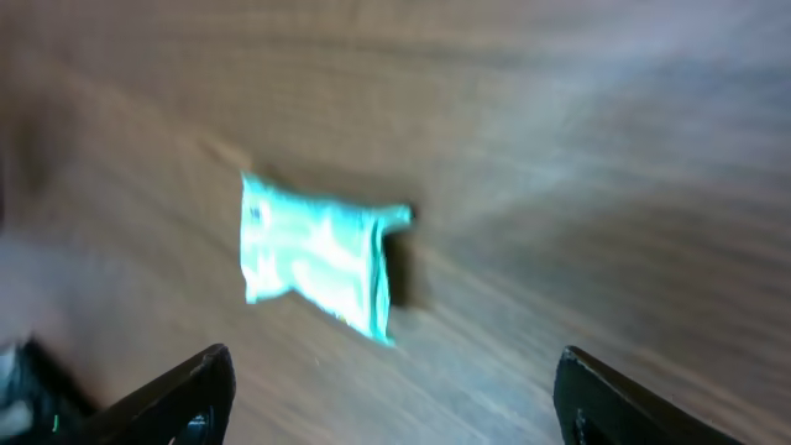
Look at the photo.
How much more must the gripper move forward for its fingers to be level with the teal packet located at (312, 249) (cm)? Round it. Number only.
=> 13
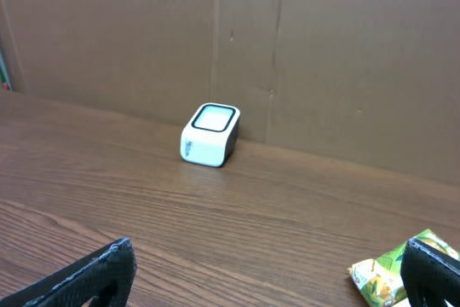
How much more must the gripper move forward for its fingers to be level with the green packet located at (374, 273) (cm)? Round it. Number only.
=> 13
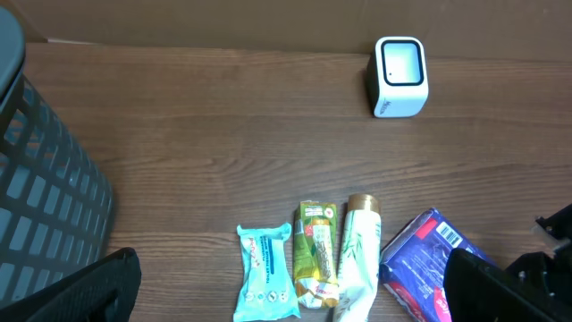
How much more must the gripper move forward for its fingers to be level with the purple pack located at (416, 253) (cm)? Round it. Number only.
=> 22
